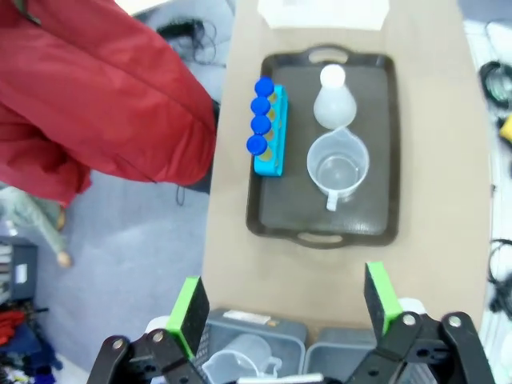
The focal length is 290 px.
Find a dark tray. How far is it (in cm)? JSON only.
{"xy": [286, 204], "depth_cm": 56.6}
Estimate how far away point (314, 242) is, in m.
0.51
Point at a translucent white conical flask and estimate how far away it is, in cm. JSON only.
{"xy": [334, 108], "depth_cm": 48.9}
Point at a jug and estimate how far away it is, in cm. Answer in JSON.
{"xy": [338, 158], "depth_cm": 54.7}
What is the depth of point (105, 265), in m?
1.79
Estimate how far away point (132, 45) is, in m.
0.49
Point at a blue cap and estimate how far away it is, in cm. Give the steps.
Pixel: (257, 143)
Endpoints: (251, 136), (262, 153)
Apparent size = √((262 − 251)² + (153 − 136)²) = 20 px
True size ≈ 3.5 cm
Depth = focal length × true size ÷ apparent size = 290 × 3.5 ÷ 20 = 50.8 cm
